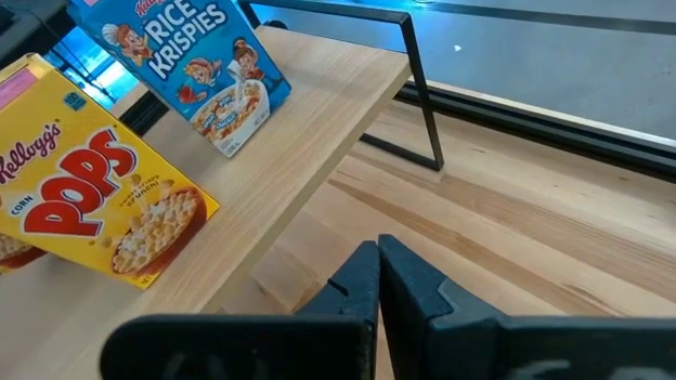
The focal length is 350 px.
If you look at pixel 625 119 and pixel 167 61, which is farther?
pixel 625 119

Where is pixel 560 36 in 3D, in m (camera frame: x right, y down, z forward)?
(1.051, -0.727, 1.635)

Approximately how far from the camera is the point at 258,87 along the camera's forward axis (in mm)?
257

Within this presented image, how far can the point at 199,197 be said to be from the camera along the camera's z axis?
0.753 ft

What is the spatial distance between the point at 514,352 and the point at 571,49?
6.437ft

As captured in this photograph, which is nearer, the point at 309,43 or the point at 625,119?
the point at 309,43

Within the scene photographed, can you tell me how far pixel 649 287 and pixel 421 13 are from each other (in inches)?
87.55

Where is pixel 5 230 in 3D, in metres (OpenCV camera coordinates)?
(-0.152, 0.018, 0.162)

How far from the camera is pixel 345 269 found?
79mm

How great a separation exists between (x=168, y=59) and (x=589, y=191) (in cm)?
34.7

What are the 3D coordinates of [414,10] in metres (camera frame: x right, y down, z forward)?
(0.477, -1.125, 2.185)

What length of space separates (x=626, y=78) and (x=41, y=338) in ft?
6.093

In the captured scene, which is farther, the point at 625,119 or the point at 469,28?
the point at 469,28

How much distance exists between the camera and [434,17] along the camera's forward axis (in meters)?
2.064

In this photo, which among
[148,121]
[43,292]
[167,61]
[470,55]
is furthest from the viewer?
[470,55]

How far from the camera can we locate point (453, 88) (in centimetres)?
41.2

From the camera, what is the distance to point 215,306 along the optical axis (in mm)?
212

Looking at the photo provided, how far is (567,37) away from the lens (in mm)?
1614

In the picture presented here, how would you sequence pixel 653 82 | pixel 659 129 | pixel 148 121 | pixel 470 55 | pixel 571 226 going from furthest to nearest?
1. pixel 470 55
2. pixel 653 82
3. pixel 659 129
4. pixel 148 121
5. pixel 571 226

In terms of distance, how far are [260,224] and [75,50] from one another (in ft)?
3.208

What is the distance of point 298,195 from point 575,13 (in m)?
2.058

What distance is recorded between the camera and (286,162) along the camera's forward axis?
245 millimetres

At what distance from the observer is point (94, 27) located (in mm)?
181
